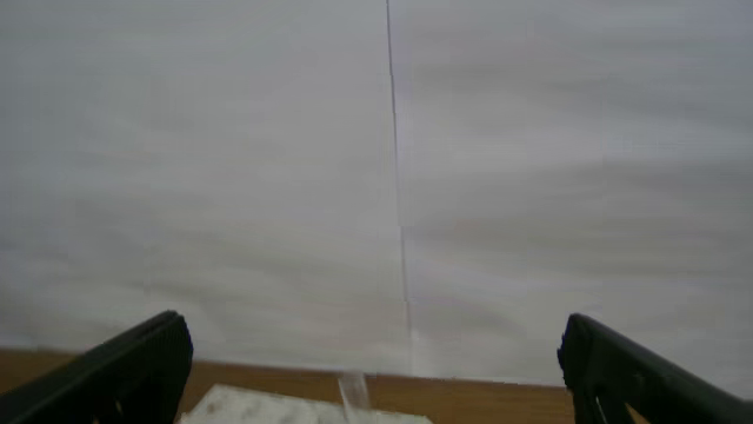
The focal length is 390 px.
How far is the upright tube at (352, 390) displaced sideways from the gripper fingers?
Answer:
Maybe 28 millimetres left.
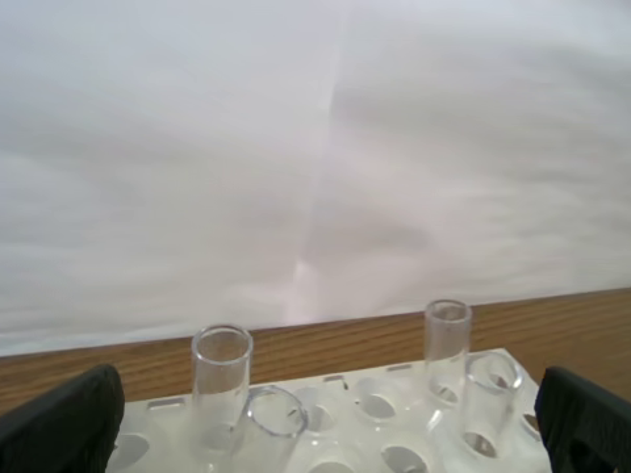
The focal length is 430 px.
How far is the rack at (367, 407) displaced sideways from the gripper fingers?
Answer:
Maybe 13 millimetres right.
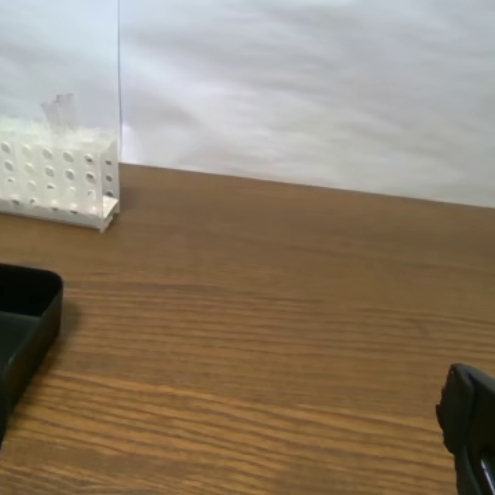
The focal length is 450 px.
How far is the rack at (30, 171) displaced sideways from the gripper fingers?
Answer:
Maybe 208 millimetres left.
